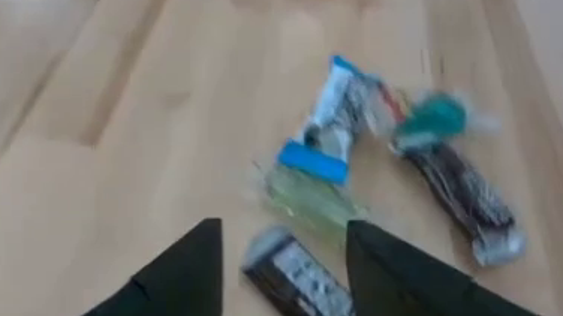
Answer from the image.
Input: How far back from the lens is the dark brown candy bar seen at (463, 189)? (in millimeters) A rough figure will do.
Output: 231 millimeters
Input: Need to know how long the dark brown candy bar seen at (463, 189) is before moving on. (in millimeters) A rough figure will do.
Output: 65 millimeters
